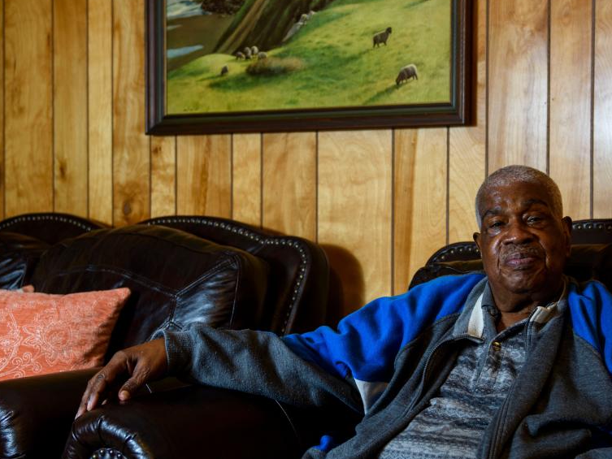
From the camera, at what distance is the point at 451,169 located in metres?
2.33

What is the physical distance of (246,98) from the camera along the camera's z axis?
2.63 m

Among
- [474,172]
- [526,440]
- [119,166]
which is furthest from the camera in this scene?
[119,166]

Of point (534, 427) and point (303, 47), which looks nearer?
point (534, 427)

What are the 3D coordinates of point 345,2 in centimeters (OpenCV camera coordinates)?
(11, -63, 244)

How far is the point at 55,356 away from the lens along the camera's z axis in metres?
2.08

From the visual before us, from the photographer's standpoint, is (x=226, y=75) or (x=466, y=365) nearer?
(x=466, y=365)

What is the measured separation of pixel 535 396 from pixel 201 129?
149 centimetres

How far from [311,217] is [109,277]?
59 cm

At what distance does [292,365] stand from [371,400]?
175mm

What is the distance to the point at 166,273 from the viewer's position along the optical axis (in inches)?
88.9

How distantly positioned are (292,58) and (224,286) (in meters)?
0.76

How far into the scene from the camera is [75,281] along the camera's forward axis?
93.5 inches

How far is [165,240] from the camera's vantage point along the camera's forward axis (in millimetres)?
2361

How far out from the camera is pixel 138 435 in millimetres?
1479

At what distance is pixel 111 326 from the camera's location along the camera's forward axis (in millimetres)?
2160

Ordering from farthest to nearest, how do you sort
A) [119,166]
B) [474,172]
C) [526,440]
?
[119,166] → [474,172] → [526,440]

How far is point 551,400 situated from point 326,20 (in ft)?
4.39

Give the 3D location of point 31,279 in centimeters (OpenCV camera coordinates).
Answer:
(-78, 14, 256)

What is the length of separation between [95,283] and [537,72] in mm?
1260

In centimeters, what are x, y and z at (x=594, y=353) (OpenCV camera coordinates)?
(51, 22, 155)

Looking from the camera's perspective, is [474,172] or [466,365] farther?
[474,172]

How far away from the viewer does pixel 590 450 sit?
57.1 inches
